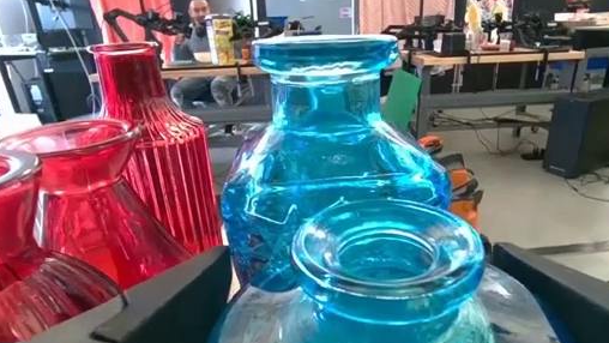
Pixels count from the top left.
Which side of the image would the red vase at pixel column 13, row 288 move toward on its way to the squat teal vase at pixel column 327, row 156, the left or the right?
Right
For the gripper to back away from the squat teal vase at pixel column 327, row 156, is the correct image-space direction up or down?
Down
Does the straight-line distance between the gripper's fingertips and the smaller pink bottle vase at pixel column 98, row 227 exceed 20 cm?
No
